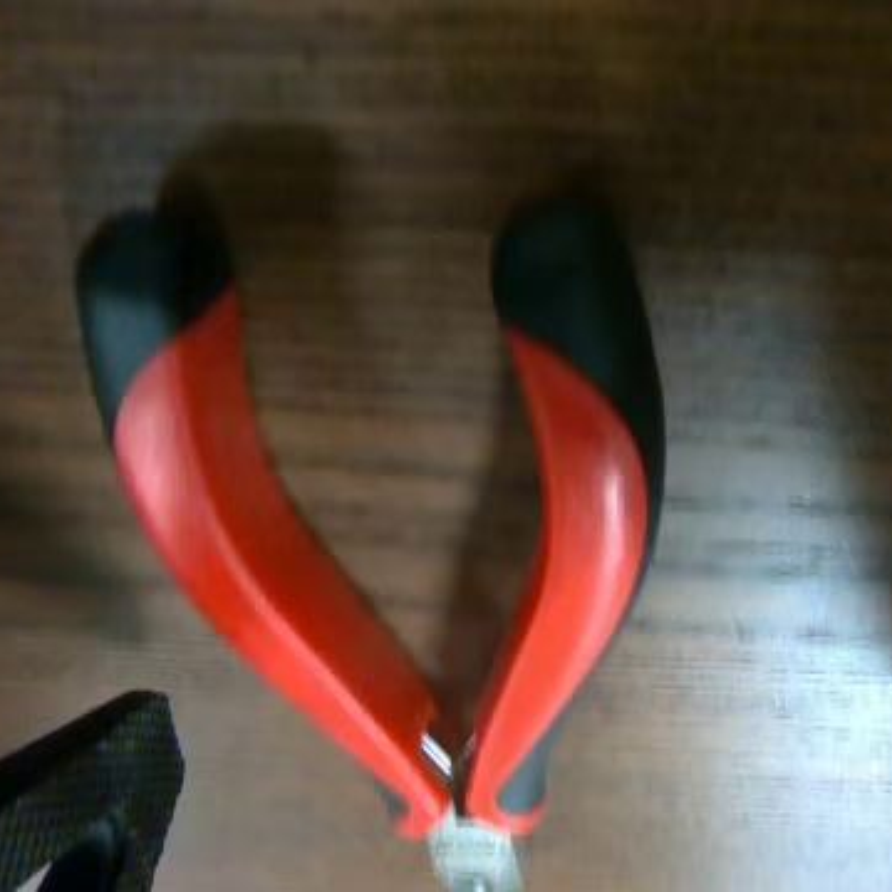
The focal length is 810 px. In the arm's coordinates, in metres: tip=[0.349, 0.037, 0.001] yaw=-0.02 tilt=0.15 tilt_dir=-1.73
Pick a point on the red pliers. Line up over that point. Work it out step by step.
Red pliers: pixel (266, 583)
Spot straight below the gripper: (563, 738)
Error right in the image ≈ -0.029 m
Error up in the image ≈ 0.024 m
Image right, in the arm's axes = (cos(yaw), sin(yaw)) = (cos(-0.02), sin(-0.02)) = (1.000, -0.020)
Image up, in the arm's axes = (-sin(yaw), cos(yaw)) = (0.020, 1.000)
Move = error right · image right + error up · image up = -0.029 · (1.000, -0.020) + 0.024 · (0.020, 1.000) = (-0.029, 0.025) m
New position = tip + move = (0.349, 0.037) + (-0.029, 0.025) = (0.320, 0.062) m
Distance to move = √((-0.029)² + 0.025²) = 0.038 m
Lined up to begin with (within 0.02 m)? 0.038 ≥ 0.02, so no
